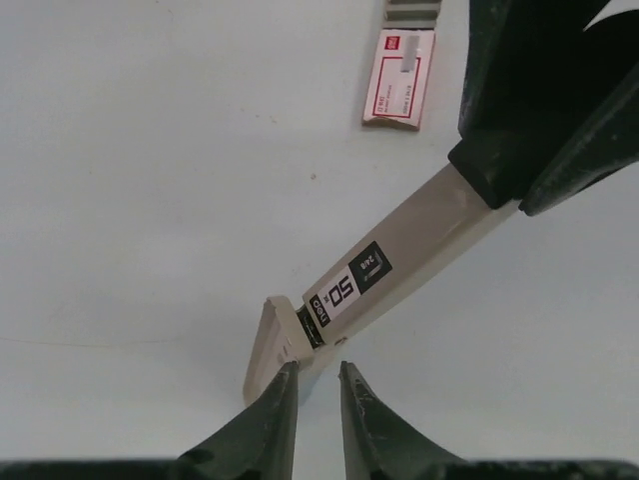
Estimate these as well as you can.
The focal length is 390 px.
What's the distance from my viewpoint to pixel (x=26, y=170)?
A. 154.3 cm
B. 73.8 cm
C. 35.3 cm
C. 35.3 cm
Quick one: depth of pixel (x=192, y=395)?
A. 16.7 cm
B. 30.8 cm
B. 30.8 cm
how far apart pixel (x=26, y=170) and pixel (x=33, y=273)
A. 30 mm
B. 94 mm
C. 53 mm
B. 94 mm
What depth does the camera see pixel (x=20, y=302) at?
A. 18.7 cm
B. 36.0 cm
B. 36.0 cm
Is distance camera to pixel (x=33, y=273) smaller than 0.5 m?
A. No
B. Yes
B. Yes
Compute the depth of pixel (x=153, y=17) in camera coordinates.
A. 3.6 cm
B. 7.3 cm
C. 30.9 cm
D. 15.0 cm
C. 30.9 cm
